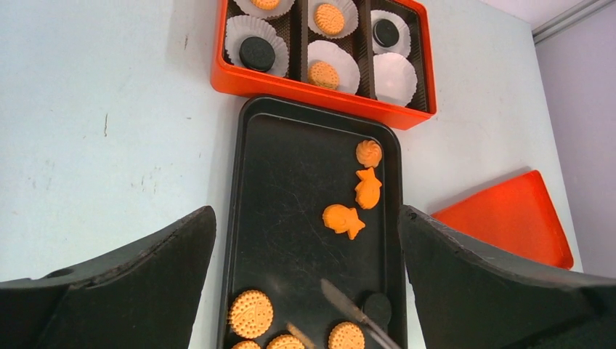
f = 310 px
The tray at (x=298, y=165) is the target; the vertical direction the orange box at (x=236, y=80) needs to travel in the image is down.
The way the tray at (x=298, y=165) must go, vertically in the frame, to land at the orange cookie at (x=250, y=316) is down.
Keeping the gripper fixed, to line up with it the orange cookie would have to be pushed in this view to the right.
